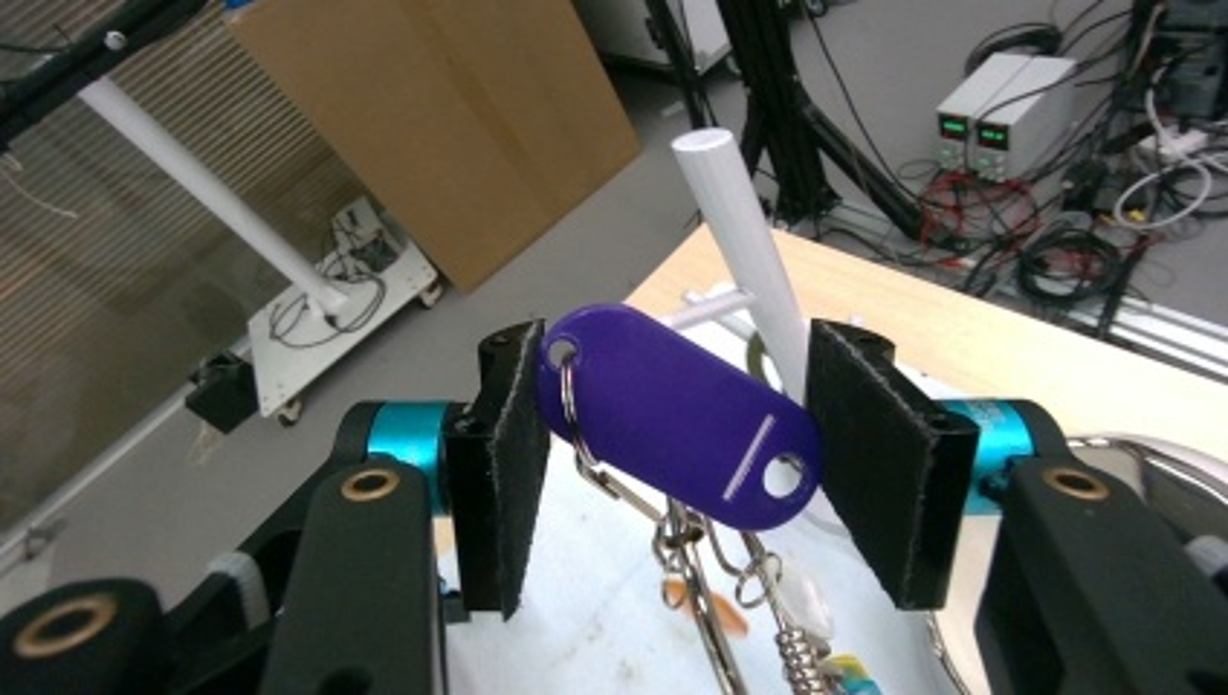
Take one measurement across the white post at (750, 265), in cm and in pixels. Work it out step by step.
Actual span ≈ 1.8 cm
Endpoints: (731, 273), (777, 254)
Span in pixels = √((777 - 731)² + (273 - 254)²) = 50 px
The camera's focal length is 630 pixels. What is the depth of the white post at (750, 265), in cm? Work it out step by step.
Distance from the camera = focal length · actual span / span in pixels = 630 · 1.8 / 50 = 22.7 cm
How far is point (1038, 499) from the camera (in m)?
0.06
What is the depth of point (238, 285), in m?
2.24
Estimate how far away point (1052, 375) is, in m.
0.39
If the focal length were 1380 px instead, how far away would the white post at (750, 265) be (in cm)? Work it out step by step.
Distance from the camera = focal length · actual span / span in pixels = 1380 · 1.8 / 50 = 49.7 cm
